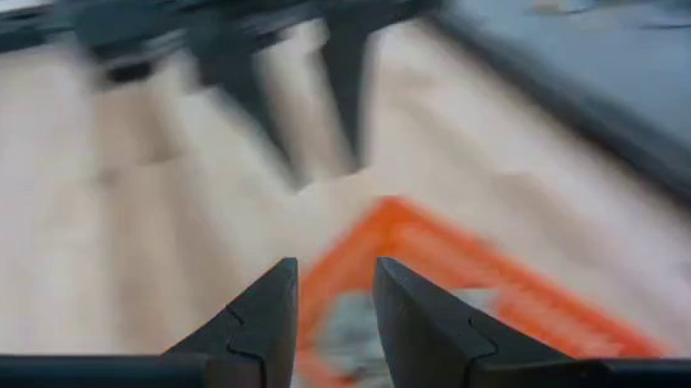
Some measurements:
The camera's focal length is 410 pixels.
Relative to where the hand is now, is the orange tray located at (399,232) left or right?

right

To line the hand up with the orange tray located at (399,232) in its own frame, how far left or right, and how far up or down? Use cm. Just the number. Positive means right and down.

[5.2, 5.2]

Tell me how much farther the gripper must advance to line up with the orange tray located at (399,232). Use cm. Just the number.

13.8

